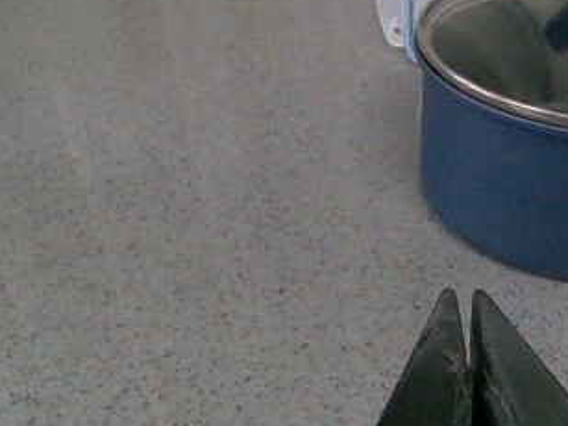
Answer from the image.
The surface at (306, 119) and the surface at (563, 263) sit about 19.9 centimeters from each other.
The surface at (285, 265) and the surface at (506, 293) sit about 10.3 centimeters from each other.
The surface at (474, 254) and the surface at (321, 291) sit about 7.6 centimeters from each other.
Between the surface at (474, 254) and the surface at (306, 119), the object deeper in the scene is the surface at (306, 119).
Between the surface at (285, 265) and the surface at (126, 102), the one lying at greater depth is the surface at (126, 102).
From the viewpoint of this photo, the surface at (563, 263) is 32.0 centimeters away.
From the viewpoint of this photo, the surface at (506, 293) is 32.8 centimeters away.
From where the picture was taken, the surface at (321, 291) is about 34.0 centimeters away.
